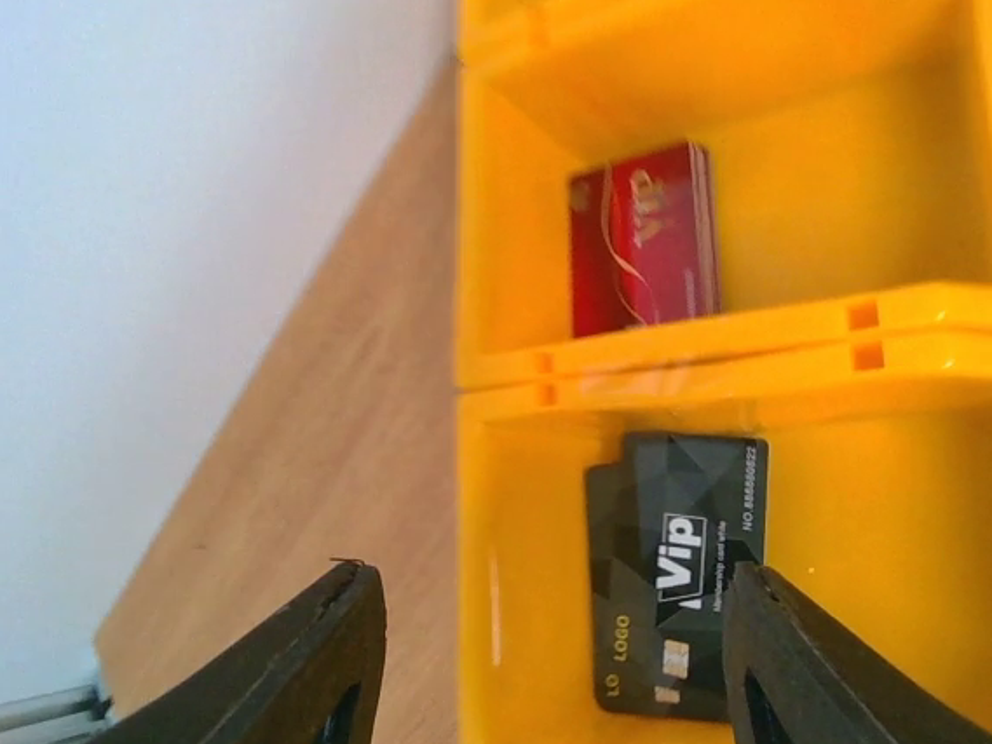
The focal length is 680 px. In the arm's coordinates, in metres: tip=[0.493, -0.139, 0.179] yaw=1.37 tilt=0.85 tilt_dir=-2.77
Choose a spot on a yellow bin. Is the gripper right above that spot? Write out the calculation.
Yellow bin: pixel (877, 94)
Spot straight below the gripper: (805, 558)
Offset right in the picture ~ 0.037 m
Offset up in the picture ~ 0.159 m
Picture right, in the arm's axes = (cos(yaw), sin(yaw)) = (cos(1.37), sin(1.37)) = (0.199, 0.980)
Picture up, in the arm's axes = (-sin(yaw), cos(yaw)) = (-0.980, 0.199)
Move = offset right * picture right + offset up * picture up = 0.037 * (0.199, 0.980) + 0.159 * (-0.980, 0.199) = (-0.148, 0.068) m
Target = tip + move = (0.493, -0.139) + (-0.148, 0.068) = (0.345, -0.071) m
Length of the move = sqrt((-0.148)**2 + 0.068**2) = 0.163 m
Lined up (within 0.02 m)? 0.163 >= 0.02, so no
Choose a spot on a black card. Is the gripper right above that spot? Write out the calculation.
Black card: pixel (677, 513)
Spot straight below the gripper: (805, 558)
Offset right in the picture ~ -0.039 m
Offset up in the picture ~ 0.015 m
Picture right, in the arm's axes = (cos(yaw), sin(yaw)) = (cos(1.37), sin(1.37)) = (0.199, 0.980)
Picture up, in the arm's axes = (-sin(yaw), cos(yaw)) = (-0.980, 0.199)
Move = offset right * picture right + offset up * picture up = -0.039 * (0.199, 0.980) + 0.015 * (-0.980, 0.199) = (-0.022, -0.035) m
Target = tip + move = (0.493, -0.139) + (-0.022, -0.035) = (0.471, -0.174) m
Length of the move = sqrt((-0.022)**2 + (-0.035)**2) = 0.041 m
Lined up (within 0.02 m)? 0.041 >= 0.02, so no
